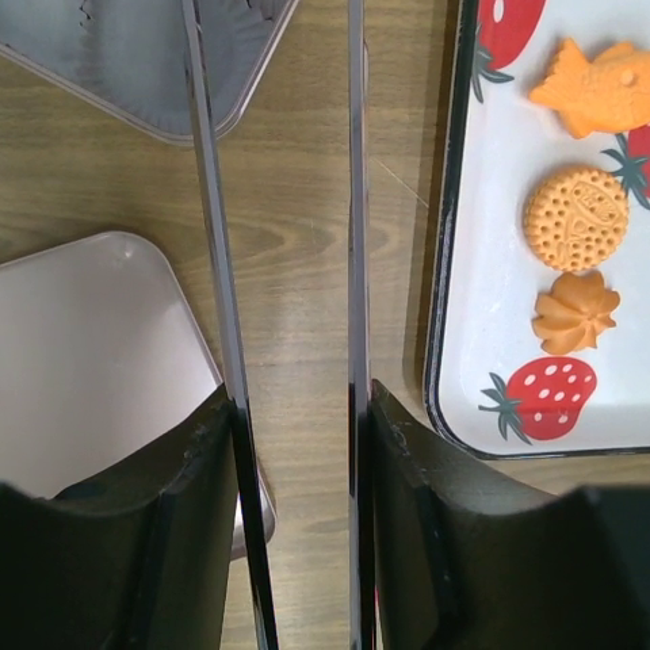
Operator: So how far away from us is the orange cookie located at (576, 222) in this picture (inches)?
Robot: That's 9.5 in.
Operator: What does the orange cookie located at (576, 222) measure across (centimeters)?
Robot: My estimate is 4.9 cm.
